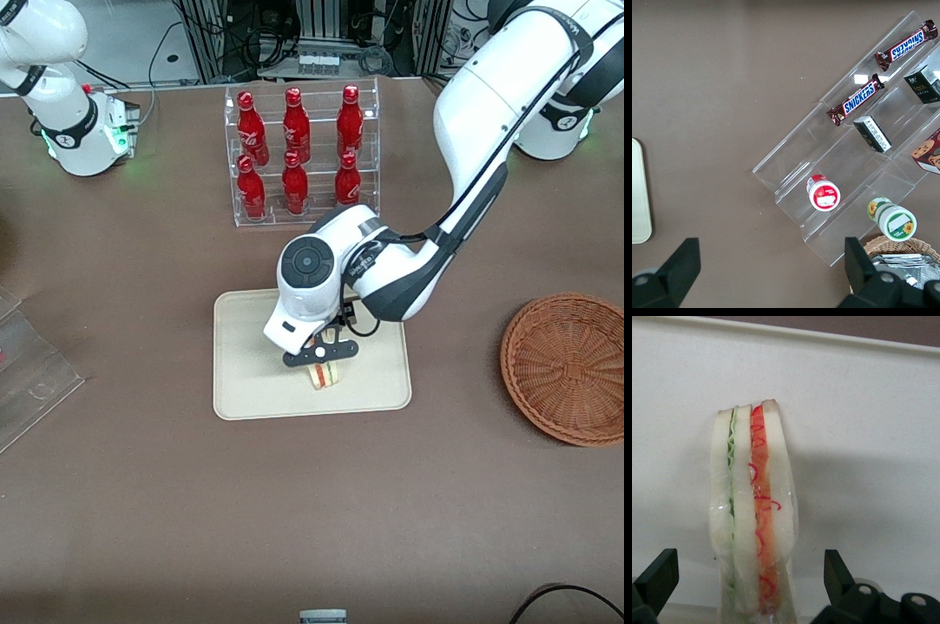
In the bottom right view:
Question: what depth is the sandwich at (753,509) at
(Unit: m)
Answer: About 0.145 meters.

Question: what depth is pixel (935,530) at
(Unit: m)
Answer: About 0.223 meters.

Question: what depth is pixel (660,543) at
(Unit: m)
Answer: About 0.216 meters.

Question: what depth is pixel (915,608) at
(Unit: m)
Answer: About 0.094 meters.

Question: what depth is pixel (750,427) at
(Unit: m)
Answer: About 0.176 meters.

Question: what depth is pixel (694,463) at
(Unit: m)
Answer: About 0.201 meters.

